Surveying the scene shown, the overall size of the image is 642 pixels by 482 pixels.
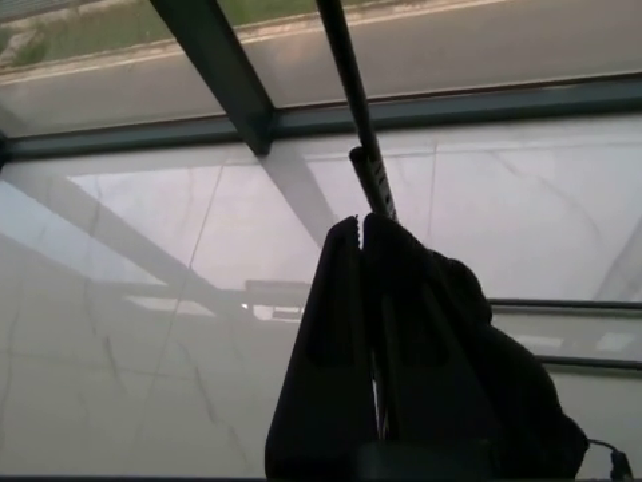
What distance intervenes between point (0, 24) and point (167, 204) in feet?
2.42

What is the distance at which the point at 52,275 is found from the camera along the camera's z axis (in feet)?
5.12

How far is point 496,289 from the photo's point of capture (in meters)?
1.12

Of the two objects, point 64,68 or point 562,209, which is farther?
point 64,68

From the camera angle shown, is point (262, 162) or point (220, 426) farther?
point (262, 162)

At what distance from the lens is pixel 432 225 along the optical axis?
4.101 feet

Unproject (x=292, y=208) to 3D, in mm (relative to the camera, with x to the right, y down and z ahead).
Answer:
(-91, -105, 1402)

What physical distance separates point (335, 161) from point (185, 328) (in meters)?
0.71

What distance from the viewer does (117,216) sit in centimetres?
160.0

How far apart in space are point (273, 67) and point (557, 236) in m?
0.98

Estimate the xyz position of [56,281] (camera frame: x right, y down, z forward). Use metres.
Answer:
(-0.938, 0.145, 1.542)

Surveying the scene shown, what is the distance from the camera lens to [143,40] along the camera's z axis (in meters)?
1.33

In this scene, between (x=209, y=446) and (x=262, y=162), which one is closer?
(x=209, y=446)

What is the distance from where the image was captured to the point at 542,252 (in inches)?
44.60

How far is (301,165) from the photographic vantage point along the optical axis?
146.3cm

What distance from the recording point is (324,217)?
1.34 meters

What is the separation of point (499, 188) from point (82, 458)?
1400mm

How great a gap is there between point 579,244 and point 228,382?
1.01 meters

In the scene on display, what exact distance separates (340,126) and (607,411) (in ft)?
3.54

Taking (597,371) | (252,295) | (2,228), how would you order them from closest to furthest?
(597,371) < (252,295) < (2,228)

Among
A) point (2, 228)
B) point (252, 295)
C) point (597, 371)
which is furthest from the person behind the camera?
point (2, 228)

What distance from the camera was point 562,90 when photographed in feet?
4.12

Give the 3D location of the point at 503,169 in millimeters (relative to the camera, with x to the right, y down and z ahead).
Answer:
(533, -209, 1262)
